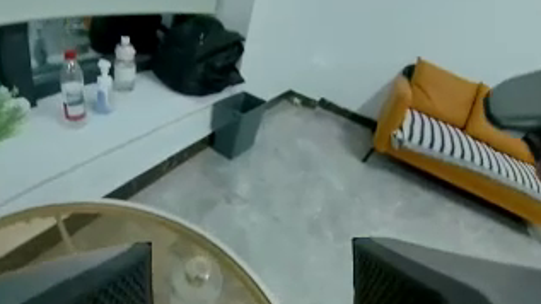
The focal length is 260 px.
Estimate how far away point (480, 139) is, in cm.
147.6
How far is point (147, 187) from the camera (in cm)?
107.7
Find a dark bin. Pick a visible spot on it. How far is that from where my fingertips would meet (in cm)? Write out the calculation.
Where the fingertips would meet: pixel (276, 238), depth ≈ 11.0 cm
Dark bin: pixel (236, 116), depth ≈ 125.2 cm
Ahead = object depth - fingertip depth = 125.2 - 11.0 = 114.2 cm
Right of the fingertips ≈ -11.6 cm
Down from the fingertips ≈ -6.6 cm
Distance = √(ahead² + right² + down²) = √(114.2² + (-11.6)² + (-6.6)²) = 115.0 cm
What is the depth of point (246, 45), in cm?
131.6
